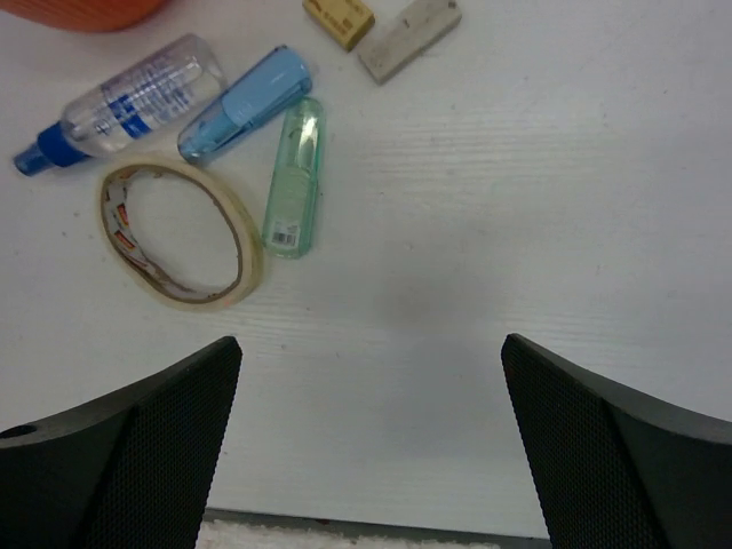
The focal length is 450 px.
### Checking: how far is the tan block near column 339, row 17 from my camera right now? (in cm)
22.9 centimetres

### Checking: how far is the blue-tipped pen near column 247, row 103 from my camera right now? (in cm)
24.0 centimetres

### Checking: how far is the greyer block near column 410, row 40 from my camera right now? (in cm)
22.8 centimetres

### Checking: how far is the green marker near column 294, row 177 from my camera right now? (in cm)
24.1 centimetres

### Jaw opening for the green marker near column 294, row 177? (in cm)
2.5 centimetres

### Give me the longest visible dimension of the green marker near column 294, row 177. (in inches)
3.4 inches

